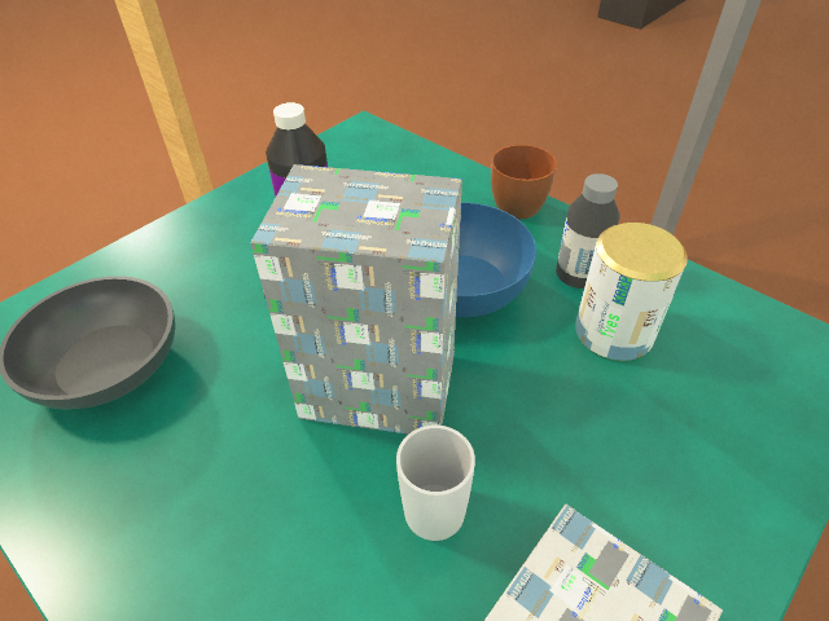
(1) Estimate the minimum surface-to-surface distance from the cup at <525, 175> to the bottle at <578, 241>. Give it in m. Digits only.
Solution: 0.07
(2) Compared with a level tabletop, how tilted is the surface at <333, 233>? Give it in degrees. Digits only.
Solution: 0
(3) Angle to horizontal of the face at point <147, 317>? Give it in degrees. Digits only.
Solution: 40
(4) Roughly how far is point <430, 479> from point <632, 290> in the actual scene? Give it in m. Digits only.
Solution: 0.22
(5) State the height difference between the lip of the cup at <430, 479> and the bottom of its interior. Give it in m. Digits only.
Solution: 0.08
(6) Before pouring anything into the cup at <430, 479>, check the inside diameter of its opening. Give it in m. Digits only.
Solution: 0.05
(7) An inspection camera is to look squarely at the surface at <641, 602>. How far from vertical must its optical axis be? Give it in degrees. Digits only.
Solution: 0
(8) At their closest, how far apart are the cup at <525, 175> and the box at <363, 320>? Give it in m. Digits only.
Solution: 0.21
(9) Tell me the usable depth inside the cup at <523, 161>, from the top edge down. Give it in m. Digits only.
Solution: 0.05
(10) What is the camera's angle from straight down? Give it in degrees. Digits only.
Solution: 44
